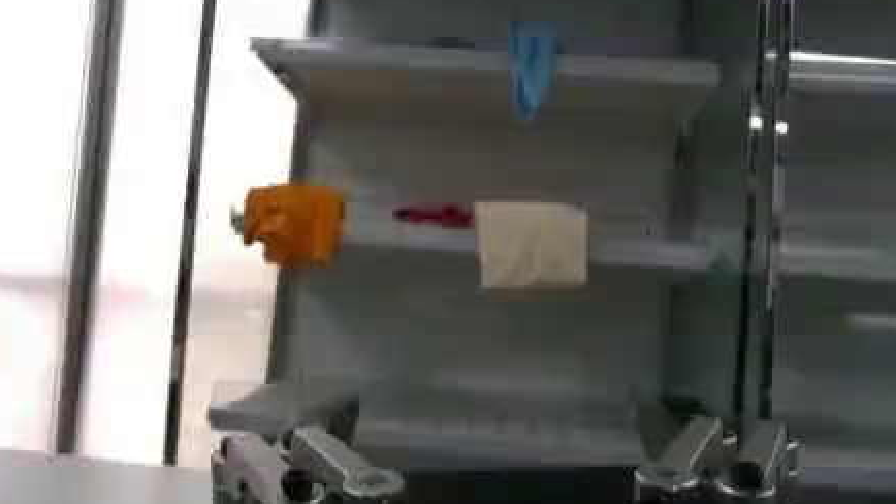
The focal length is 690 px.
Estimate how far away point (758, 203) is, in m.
1.091
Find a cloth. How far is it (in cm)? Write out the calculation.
Pixel: (531, 234)
Edge pixels: (480, 245), (587, 245)
Size in pixels = 587 − 480 = 107 px
Real size ≈ 19.1 cm
Distance = focal length × real size / size in pixels = 690 × 19.1 / 107 = 123.2 cm
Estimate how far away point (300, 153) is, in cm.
166.6
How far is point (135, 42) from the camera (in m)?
1.940
